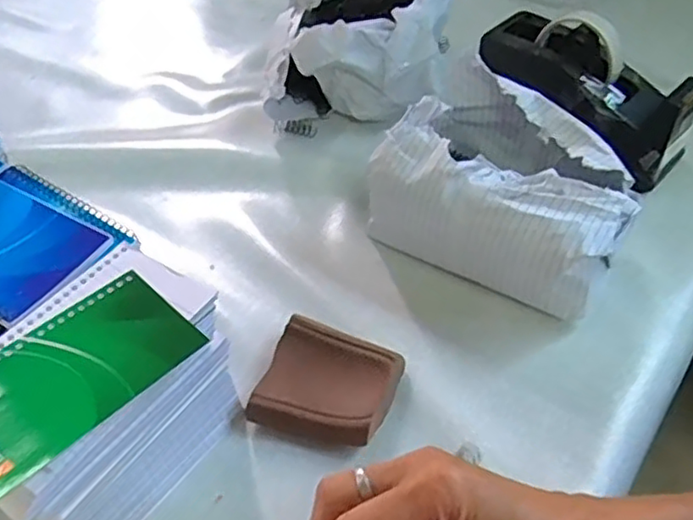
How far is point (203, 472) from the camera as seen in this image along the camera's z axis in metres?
0.429

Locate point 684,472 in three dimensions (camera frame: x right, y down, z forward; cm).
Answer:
(72.1, 45.4, 138.5)

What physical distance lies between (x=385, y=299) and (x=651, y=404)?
0.204 meters

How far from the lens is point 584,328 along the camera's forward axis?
19.49 inches

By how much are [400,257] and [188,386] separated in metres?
0.226

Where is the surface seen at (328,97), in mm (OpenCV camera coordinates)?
(-19, -169, 679)

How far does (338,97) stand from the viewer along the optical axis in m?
0.674

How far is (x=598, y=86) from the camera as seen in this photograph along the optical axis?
590mm

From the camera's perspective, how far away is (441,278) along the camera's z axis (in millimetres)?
530

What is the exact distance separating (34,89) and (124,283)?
17.38 inches

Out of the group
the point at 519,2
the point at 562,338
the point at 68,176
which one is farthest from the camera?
the point at 519,2

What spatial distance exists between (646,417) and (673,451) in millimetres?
1120

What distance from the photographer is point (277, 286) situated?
542 millimetres

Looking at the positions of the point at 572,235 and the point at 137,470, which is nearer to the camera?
the point at 137,470

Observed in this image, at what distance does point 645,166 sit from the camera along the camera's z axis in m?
0.592

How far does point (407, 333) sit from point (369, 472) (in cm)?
20.3

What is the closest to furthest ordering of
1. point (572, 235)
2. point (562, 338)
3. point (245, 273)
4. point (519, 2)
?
point (572, 235) → point (562, 338) → point (245, 273) → point (519, 2)

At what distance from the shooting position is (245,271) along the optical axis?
549 mm

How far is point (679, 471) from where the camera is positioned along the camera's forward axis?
139.0 centimetres

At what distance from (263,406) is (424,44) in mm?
384

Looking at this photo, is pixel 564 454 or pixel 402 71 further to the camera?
pixel 402 71

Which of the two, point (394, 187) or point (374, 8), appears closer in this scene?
point (394, 187)

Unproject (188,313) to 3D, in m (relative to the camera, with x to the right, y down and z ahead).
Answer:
(-0.090, 0.031, 0.372)
